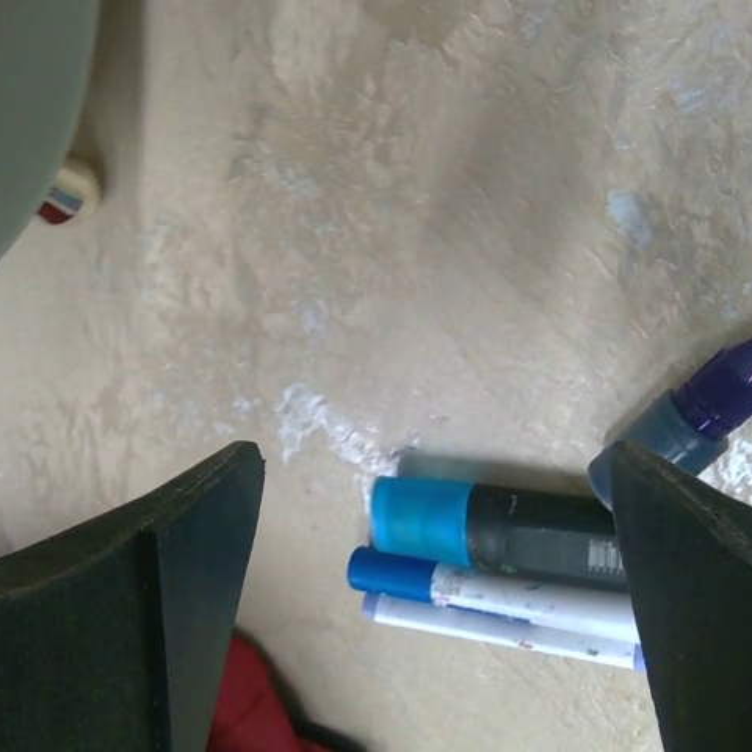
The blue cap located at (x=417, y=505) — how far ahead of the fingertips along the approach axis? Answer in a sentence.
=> The gripper's remaining advance to be level with the blue cap located at (x=417, y=505) is 1.9 cm.
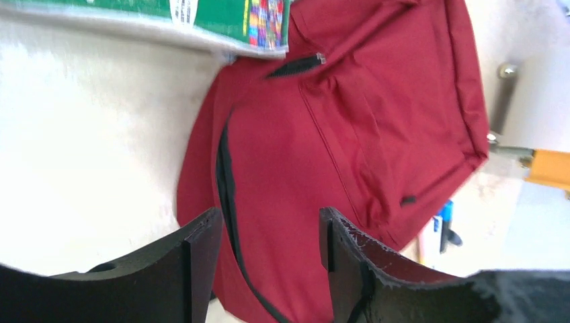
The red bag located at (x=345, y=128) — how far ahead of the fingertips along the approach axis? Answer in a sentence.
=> The gripper's remaining advance to be level with the red bag located at (x=345, y=128) is 17.1 cm.
